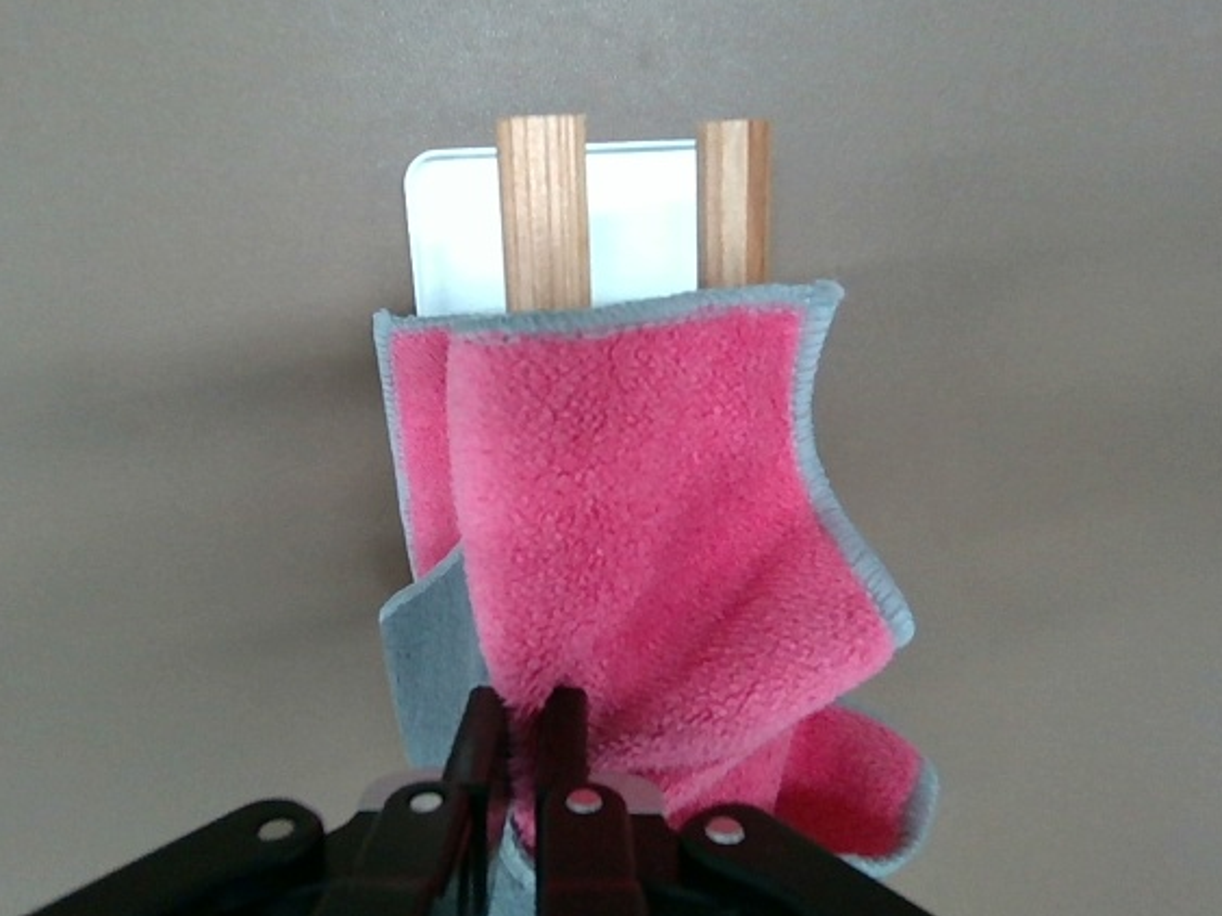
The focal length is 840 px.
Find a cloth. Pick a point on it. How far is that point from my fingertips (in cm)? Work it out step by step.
Where the fingertips would meet: pixel (526, 737), depth ≈ 16.4 cm
Cloth: pixel (663, 556), depth ≈ 15.7 cm
Ahead = object depth − fingertip depth = 15.7 − 16.4 = -0.7 cm
Right of the fingertips ≈ 2.6 cm
Down from the fingertips ≈ -3.7 cm
Straight-line distance = √(ahead² + right² + down²) = √((-0.7)² + 2.6² + (-3.7)²) = 4.6 cm
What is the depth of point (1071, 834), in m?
0.348
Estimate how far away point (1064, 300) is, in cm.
28.7
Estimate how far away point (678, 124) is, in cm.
25.9
